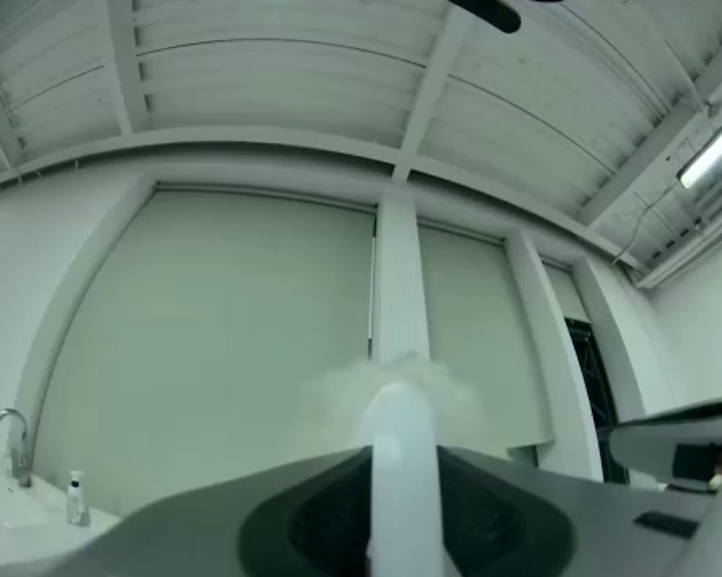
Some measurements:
[request] Say the depth of the point at <621, 224>.
[reply] 1.59 m
[request] For this photo, is the point at <534, 262> or the point at <327, 359> closer to the camera?
[reply] the point at <327, 359>
[request] From this vantage point, how far off is the point at <198, 336>?
[reply] 0.96 m
[request] Measure how far the point at <205, 245> and the point at <198, 336> are from each other.
[reply] 0.54 m
[request] At what distance from the camera does the point at <306, 339> appear?
[reply] 1.03 m
